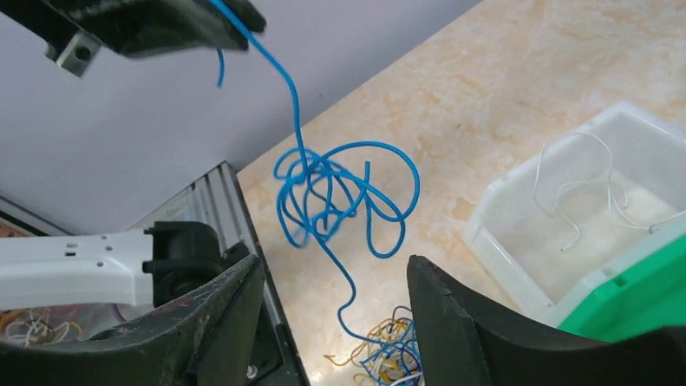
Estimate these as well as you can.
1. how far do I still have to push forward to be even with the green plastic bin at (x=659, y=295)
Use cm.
5.7
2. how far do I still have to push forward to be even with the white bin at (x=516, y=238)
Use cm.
14.1
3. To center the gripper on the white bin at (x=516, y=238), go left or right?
right
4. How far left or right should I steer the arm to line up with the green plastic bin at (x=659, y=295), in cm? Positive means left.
-25.1
